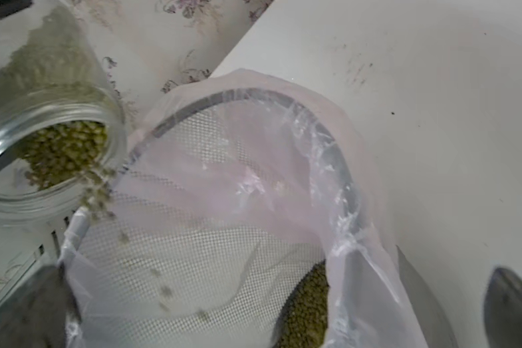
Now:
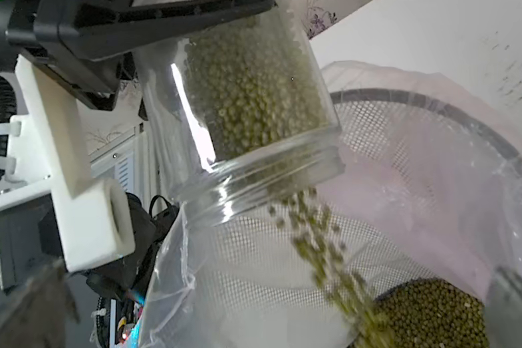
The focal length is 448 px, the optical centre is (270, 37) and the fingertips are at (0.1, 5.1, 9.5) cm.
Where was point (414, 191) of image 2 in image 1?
[266, 177]
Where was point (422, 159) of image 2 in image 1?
[256, 145]
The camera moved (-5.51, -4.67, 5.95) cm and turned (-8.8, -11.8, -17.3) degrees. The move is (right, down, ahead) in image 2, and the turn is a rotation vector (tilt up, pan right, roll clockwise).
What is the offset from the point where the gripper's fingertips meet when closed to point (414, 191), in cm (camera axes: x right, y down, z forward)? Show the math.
Match in image 1: (266, 177)
Lens distortion: small
With the camera's turn undone = (266, 177) rotated by (8.8, 11.8, 17.3) degrees = (326, 113)
Shift in x = 326 − 414 = -88 px
Pixels from centre = 326 − 270 = 56 px
Depth = (focal length × move right − pixels from centre × move ahead) ÷ shift = (448 × (-5.51) − 56 × 5.95) ÷ (-88) = (-2468.48 − 333.2) ÷ (-88) = -2801.68 ÷ (-88) = 31.8 cm
Right of the camera ≈ 10.2 cm
Down from the camera ≈ 10.1 cm
From the fingertips = (right, down, depth) − fingertips = (10.2, 10.1, 31.8) − (0.1, 5.1, 9.5) = (10.1, 5.0, 22.3) cm
Between the fingers? no
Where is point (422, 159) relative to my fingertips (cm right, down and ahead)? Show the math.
Match in image 1: (256, 145)
Lens distortion: small
With the camera's turn undone = (256, 145) rotated by (8.8, 11.8, 17.3) degrees = (326, 81)
Shift in x = 326 − 422 = -96 px
Pixels from centre = 326 − 270 = 56 px
Depth = (focal length × move right − pixels from centre × move ahead) ÷ shift = (448 × (-5.51) − 56 × 5.95) ÷ (-96) = (-2468.48 − 333.2) ÷ (-96) = -2801.68 ÷ (-96) = 29.2 cm
Right of the camera ≈ 9.9 cm
Down from the camera ≈ 7.4 cm
From the fingertips = (right, down, depth) − fingertips = (9.9, 7.4, 29.2) − (0.1, 5.1, 9.5) = (9.8, 2.3, 19.7) cm
Between the fingers? no
